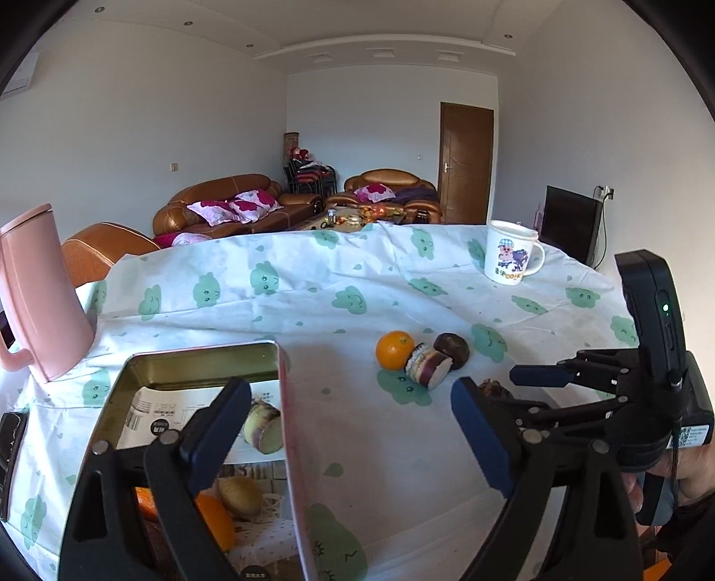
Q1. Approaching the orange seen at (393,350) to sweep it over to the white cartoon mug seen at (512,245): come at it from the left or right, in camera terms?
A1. left

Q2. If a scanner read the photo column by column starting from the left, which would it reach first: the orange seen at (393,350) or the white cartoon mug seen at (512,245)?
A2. the orange

